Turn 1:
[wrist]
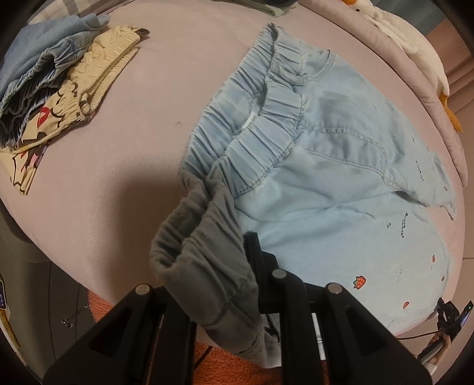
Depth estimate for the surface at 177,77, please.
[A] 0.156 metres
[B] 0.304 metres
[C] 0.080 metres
A
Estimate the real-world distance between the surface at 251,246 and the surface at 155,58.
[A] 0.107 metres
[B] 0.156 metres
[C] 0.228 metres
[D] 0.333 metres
C
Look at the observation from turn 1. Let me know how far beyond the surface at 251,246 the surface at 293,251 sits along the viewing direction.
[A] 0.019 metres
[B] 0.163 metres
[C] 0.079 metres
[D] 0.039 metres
D
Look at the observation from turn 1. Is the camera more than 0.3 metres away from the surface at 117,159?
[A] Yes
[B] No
B
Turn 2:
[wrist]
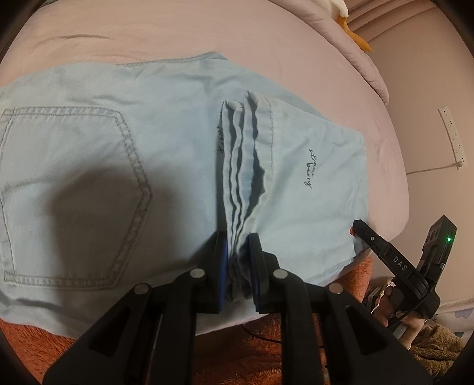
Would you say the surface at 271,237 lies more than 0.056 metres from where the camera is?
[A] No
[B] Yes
B
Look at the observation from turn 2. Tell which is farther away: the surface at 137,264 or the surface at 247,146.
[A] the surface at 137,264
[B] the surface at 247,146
B
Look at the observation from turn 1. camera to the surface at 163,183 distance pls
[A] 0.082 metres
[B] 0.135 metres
B
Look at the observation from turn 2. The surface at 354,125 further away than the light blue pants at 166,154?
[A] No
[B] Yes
B
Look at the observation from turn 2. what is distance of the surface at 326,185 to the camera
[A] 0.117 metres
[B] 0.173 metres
B
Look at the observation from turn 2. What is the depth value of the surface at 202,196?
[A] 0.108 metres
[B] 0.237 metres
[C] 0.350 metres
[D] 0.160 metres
A
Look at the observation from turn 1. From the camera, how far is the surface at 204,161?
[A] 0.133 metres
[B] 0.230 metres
A
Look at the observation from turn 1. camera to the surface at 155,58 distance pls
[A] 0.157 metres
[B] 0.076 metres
A
